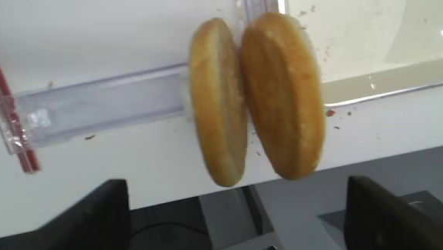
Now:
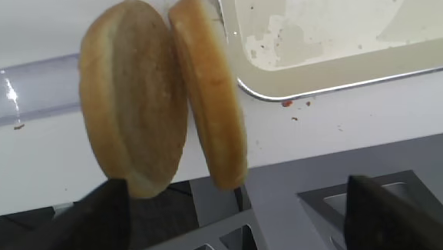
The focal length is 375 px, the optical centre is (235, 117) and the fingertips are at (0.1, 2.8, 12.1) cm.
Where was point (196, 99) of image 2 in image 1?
[283, 93]
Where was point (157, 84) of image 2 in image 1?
[234, 88]
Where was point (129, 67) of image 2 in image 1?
[223, 69]
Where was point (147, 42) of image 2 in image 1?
[228, 53]
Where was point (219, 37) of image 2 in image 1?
[307, 40]
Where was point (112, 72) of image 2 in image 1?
[218, 70]
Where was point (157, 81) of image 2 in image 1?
[234, 86]
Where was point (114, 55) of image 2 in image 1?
[218, 57]
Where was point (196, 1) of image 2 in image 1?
[280, 15]
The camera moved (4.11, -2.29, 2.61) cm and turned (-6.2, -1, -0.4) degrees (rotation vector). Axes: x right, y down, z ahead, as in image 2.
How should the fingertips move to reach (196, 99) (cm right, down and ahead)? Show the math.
Same point in image 1: (283, 93)
Lens distortion: small
With the camera's turn undone = (283, 93) rotated by (6.2, 1, 0.4) degrees = (291, 52)
Parallax in x = 291 - 196 = 95 px
Pixels from centre = 291 - 235 = 56 px
Depth = (focal length * move right - pixels from centre * move ahead) / parallax = (375 * 4.11 - 56 * 2.61) / 95 = (1541.25 - 146.16) / 95 = 1395.09 / 95 = 14.7 cm
Right of the camera = (x - centre x) * depth / focal length = (196 - 235) * 14.7 / 375 = -1.5 cm
Down from the camera = (y - centre y) * depth / focal length = (99 - 117) * 14.7 / 375 = -0.7 cm
From the fingertips = (right, down, depth) - fingertips = (-1.5, -0.7, 14.7) - (0.1, 2.8, 12.1) = (-1.6, -3.5, 2.6) cm
Between the fingers? no
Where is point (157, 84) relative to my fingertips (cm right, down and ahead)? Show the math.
Same point in image 1: (234, 88)
Lens distortion: small
With the camera's turn undone = (234, 88) rotated by (6.2, 1, 0.4) degrees = (241, 47)
Parallax in x = 241 - 157 = 84 px
Pixels from centre = 241 - 235 = 6 px
Depth = (focal length * move right - pixels from centre * move ahead) / parallax = (375 * 4.11 - 6 * 2.61) / 84 = (1541.25 - 15.66) / 84 = 1525.59 / 84 = 18.2 cm
Right of the camera = (x - centre x) * depth / focal length = (157 - 235) * 18.2 / 375 = -3.8 cm
Down from the camera = (y - centre y) * depth / focal length = (84 - 117) * 18.2 / 375 = -1.6 cm
From the fingertips = (right, down, depth) - fingertips = (-3.8, -1.6, 18.2) - (0.1, 2.8, 12.1) = (-3.9, -4.4, 6.1) cm
Between the fingers? no
